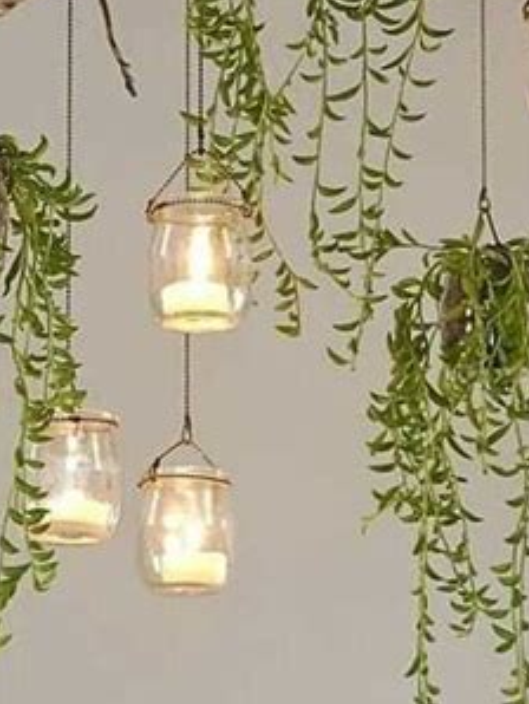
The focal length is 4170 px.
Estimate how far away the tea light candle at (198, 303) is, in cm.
289.9
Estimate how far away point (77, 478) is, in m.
2.973
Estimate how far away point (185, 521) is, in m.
3.090
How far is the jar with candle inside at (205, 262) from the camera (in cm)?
290.3
